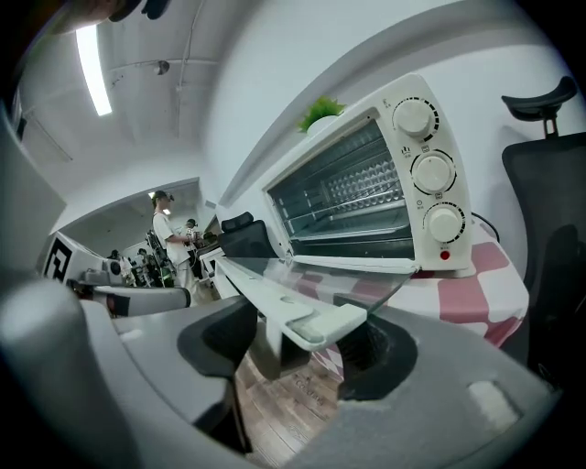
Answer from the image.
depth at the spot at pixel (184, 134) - 79.4 inches.
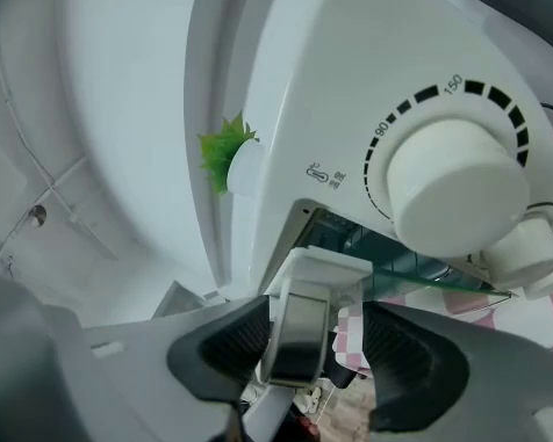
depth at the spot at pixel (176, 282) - 100.9 inches.
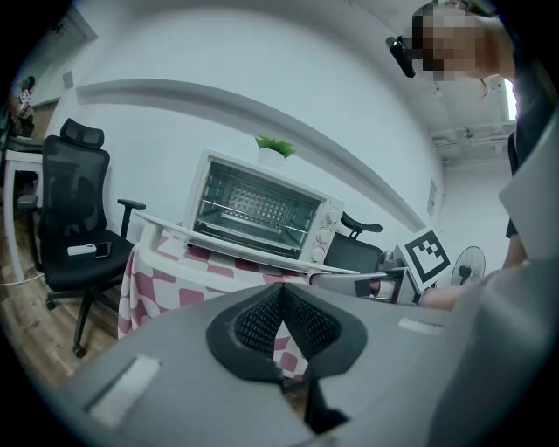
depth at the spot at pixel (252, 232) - 17.1 inches.
